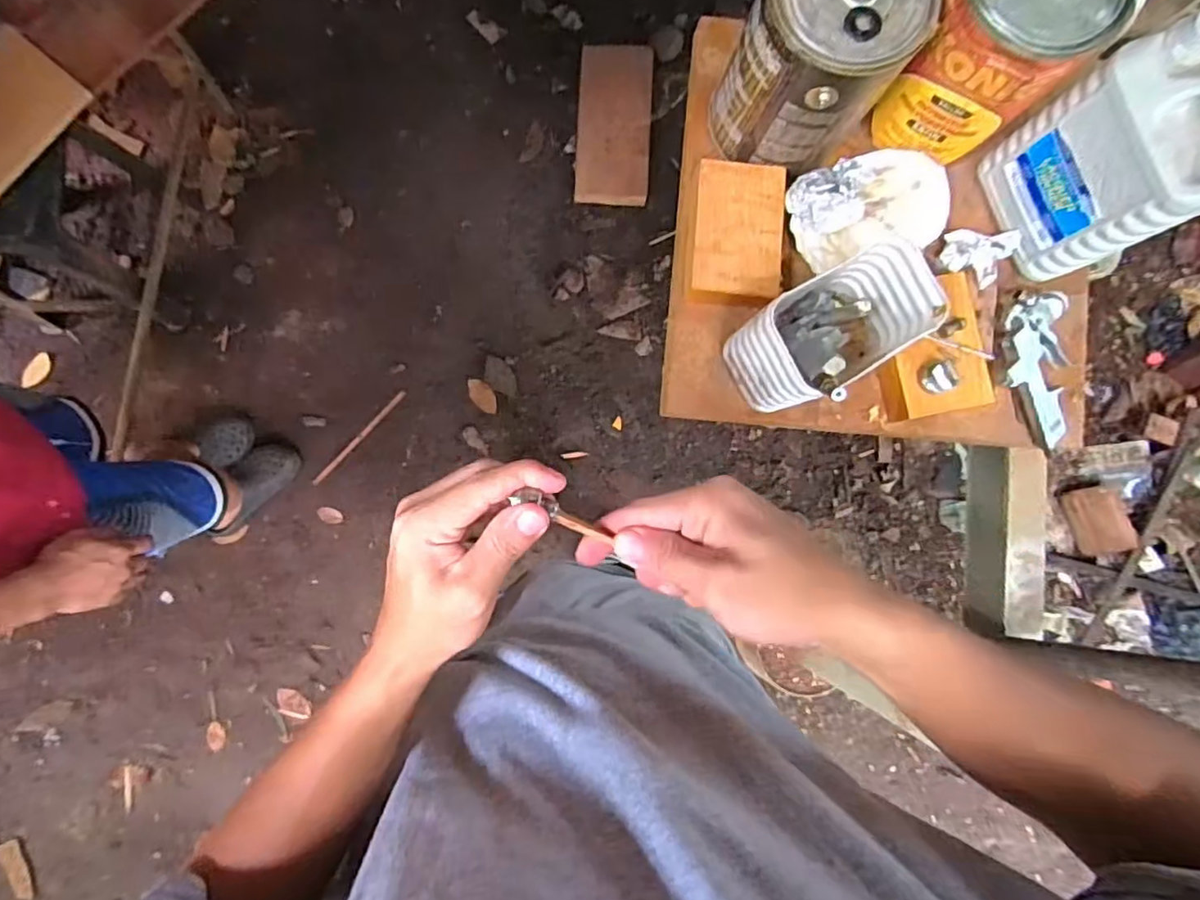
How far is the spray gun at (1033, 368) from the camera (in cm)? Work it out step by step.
Opposite edges: (1047, 291), (1046, 451)
Actual span ≈ 19.0 cm
Span in pixels = √((1047 - 1046)² + (451 - 291)²) = 160 px
Focal length ≈ 600 px
Depth = focal length × actual span / span in pixels = 600 × 19.0 / 160 = 71.2 cm
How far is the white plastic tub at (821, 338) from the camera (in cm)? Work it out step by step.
Opposite edges: (736, 389), (937, 277)
Actual span ≈ 24.9 cm
Span in pixels = √((937 - 736)² + (389 - 277)²) = 230 px
Depth = focal length × actual span / span in pixels = 600 × 24.9 / 230 = 65.0 cm
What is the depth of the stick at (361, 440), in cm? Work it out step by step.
Opposite edges: (405, 391), (313, 485)
Actual span ≈ 32.2 cm
Span in pixels = √((405 - 313)² + (485 - 391)²) = 132 px
Depth = focal length × actual span / span in pixels = 600 × 32.2 / 132 = 146.4 cm
